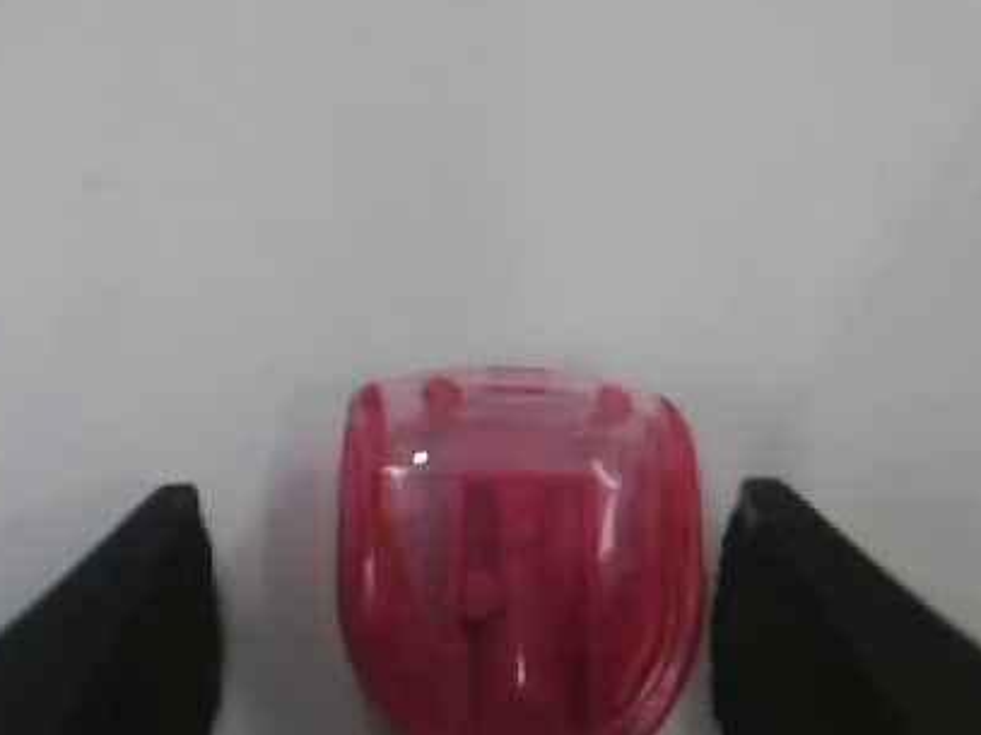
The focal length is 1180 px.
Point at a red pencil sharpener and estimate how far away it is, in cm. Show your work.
Pixel: (517, 581)
Edges: (338, 580), (702, 580)
Apparent size = 702 - 338 = 364 px
Physical size ≈ 3.7 cm
Depth = focal length × physical size / apparent size = 1180 × 3.7 / 364 = 12.0 cm
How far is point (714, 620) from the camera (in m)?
0.120
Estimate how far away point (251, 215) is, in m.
0.139
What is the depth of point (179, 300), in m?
0.135
